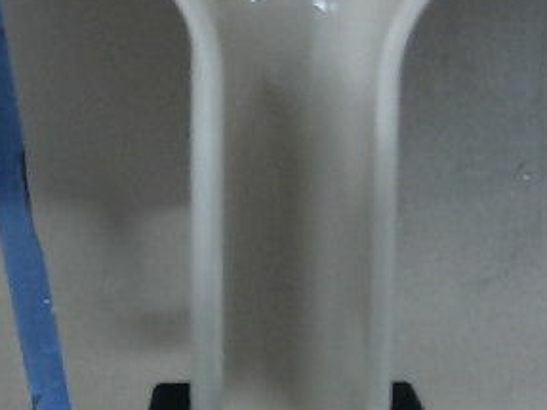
So how far away from us is the spot at pixel (517, 338) in this picture? Answer in centimetres. 24.4
What's the range from the camera to the spot at pixel (525, 338)? Answer in centimetres. 24.5
Is the spot at pixel (265, 35) further back in the scene than the spot at pixel (157, 77)? No
Does the camera see the spot at pixel (29, 304) at a greater distance than the spot at pixel (275, 10)? Yes
If I drew a straight line from the spot at pixel (525, 338) to the spot at pixel (90, 340), how long would it be? Answer in centimetres. 11.7
Not the pixel distance, the real one: how far is the spot at pixel (157, 77) from the spot at pixel (517, 338)? Answer in centimetres. 12.0
Find the depth of the spot at pixel (90, 340). Answer in centimetres. 22.7
